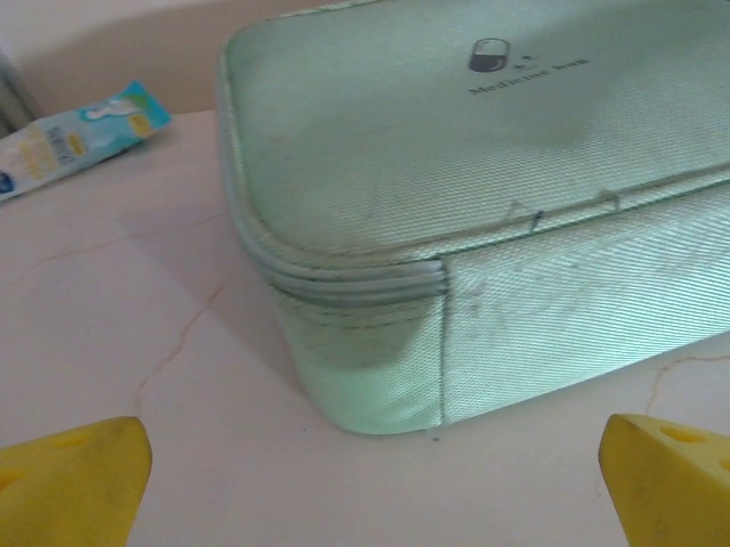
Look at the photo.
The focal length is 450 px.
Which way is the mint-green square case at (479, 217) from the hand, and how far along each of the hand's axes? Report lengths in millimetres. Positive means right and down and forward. [29, -33, 48]
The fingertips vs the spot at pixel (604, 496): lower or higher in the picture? higher
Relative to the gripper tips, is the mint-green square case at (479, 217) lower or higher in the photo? higher
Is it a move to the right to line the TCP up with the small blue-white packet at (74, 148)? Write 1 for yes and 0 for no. 0
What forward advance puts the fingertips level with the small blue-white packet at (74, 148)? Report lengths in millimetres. 279
